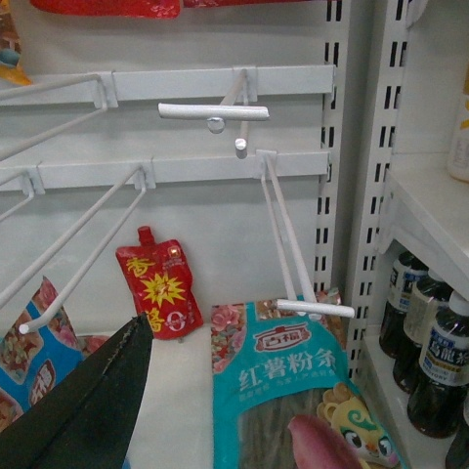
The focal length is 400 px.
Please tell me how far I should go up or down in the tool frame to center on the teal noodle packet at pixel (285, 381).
30.6 cm down.

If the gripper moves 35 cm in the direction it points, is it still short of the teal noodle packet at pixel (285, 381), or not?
No.

